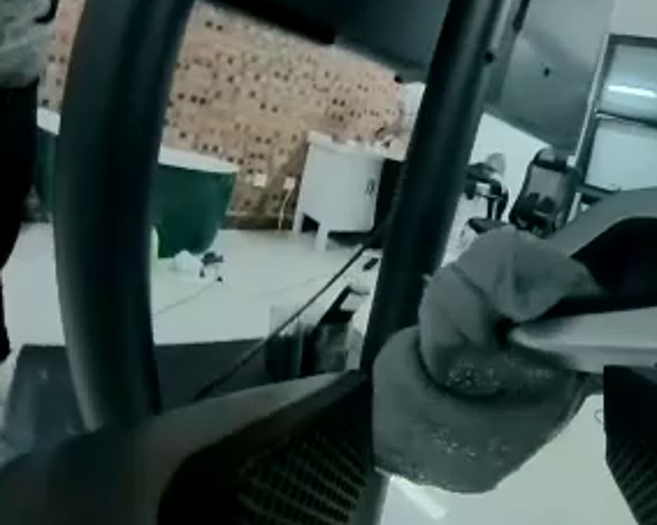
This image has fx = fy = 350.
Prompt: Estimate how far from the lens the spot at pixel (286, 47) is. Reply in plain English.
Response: In camera coordinates, the spot at pixel (286, 47) has a depth of 2.45 m.

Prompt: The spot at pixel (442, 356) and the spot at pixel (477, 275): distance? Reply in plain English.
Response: From the spot at pixel (442, 356) to the spot at pixel (477, 275) it is 0.03 m.

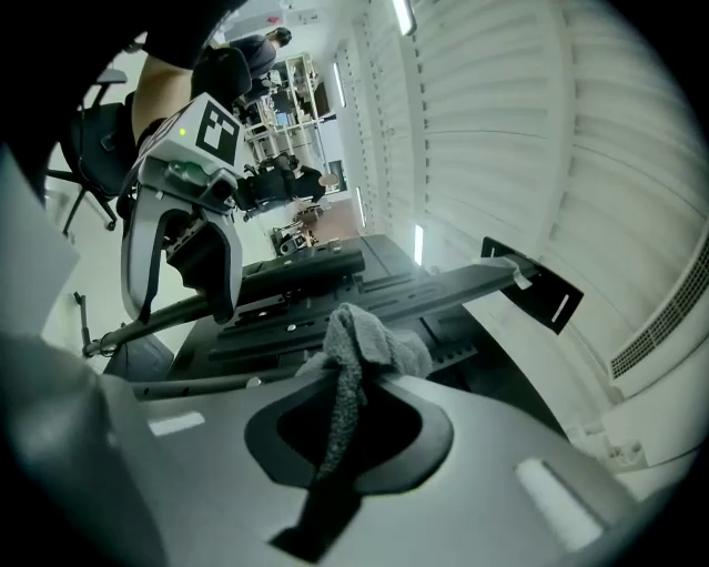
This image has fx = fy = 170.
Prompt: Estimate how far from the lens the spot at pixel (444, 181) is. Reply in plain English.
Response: In camera coordinates, the spot at pixel (444, 181) has a depth of 1.70 m.

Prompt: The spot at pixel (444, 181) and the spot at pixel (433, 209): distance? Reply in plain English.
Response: From the spot at pixel (444, 181) to the spot at pixel (433, 209) it is 0.46 m.

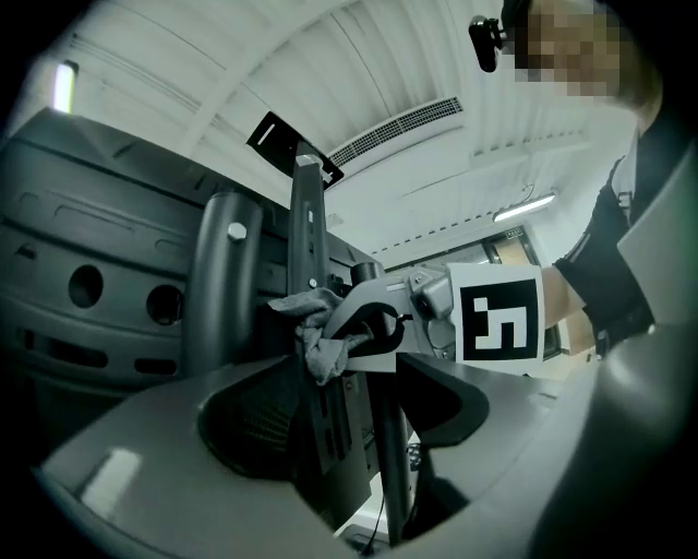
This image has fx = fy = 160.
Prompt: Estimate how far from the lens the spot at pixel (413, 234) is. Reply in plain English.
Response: In camera coordinates, the spot at pixel (413, 234) has a depth of 3.01 m.

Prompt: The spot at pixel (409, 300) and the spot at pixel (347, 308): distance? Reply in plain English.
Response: From the spot at pixel (409, 300) to the spot at pixel (347, 308) it is 0.06 m.

